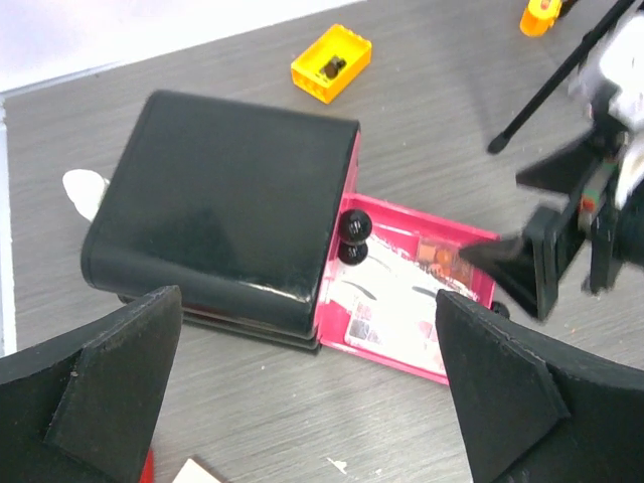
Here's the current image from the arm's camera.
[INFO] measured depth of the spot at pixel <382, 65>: 62 cm.
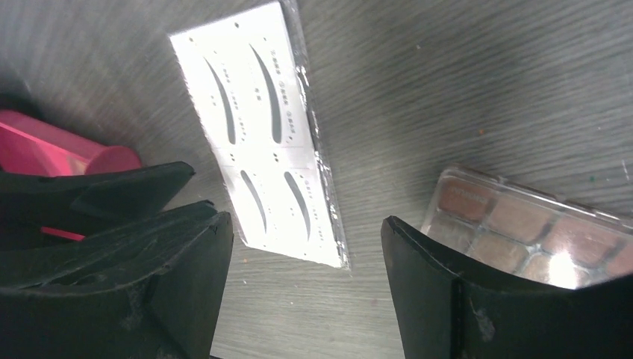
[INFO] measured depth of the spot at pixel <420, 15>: 12 cm.
